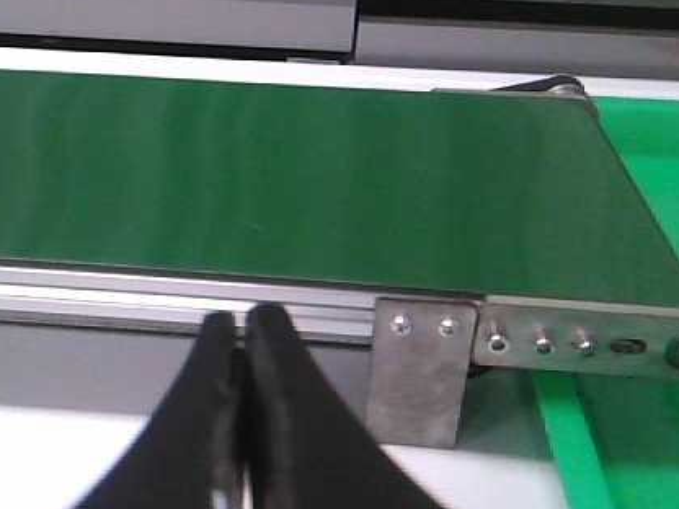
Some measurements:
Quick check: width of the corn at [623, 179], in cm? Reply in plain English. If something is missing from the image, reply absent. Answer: absent
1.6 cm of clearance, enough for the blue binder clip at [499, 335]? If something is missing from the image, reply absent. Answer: absent
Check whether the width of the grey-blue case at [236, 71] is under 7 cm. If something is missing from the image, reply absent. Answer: absent
Give a pixel on a metal bracket, and its distance along the optical axis in cm. If something is missing from the image, reply absent. Answer: [425, 367], 28.6 cm
